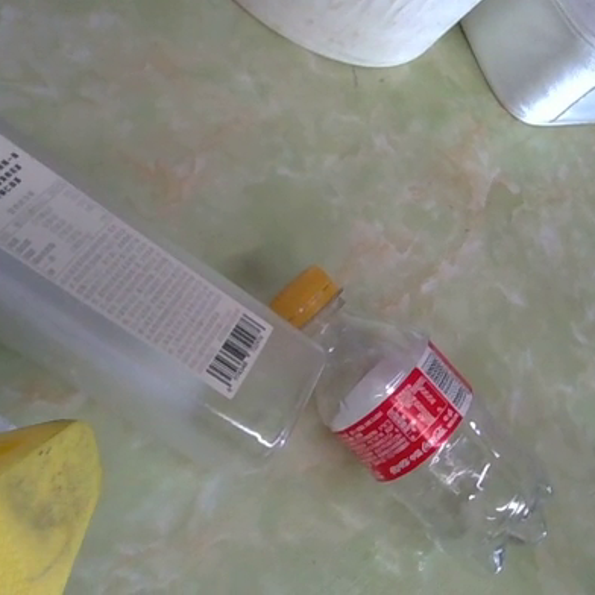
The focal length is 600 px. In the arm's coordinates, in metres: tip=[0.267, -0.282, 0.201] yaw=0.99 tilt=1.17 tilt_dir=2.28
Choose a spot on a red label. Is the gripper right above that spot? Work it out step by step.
Red label: at (410, 415)
Spot straight below the gripper: (130, 523)
Error right in the picture ≈ 0.091 m
Error up in the picture ≈ 0.044 m
Picture right, in the arm's axes = (cos(yaw), sin(yaw)) = (cos(0.99), sin(0.99)) = (0.549, 0.836)
Picture up, in the arm's axes = (-sin(yaw), cos(yaw)) = (-0.836, 0.549)
Move = error right × picture right + error up × picture up = 0.091 × (0.549, 0.836) + 0.044 × (-0.836, 0.549) = (0.013, 0.100) m
Goal = tip + move = (0.267, -0.282) + (0.013, 0.100) = (0.280, -0.182) m
Length of the move = √(0.013² + 0.100²) = 0.101 m
Lined up (within 0.02 m)? 0.101 ≥ 0.02, so no
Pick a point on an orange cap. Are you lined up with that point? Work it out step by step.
Orange cap: at (304, 298)
Spot straight below the gripper: (130, 523)
Error right in the picture ≈ 0.044 m
Error up in the picture ≈ 0.091 m
Picture right, in the arm's axes = (cos(yaw), sin(yaw)) = (cos(0.99), sin(0.99)) = (0.549, 0.836)
Picture up, in the arm's axes = (-sin(yaw), cos(yaw)) = (-0.836, 0.549)
Move = error right × picture right + error up × picture up = 0.044 × (0.549, 0.836) + 0.091 × (-0.836, 0.549) = (-0.052, 0.087) m
Goal = tip + move = (0.267, -0.282) + (-0.052, 0.087) = (0.215, -0.195) m
Length of the move = √((-0.052)² + 0.087²) = 0.101 m
Lined up (within 0.02 m)? 0.101 ≥ 0.02, so no
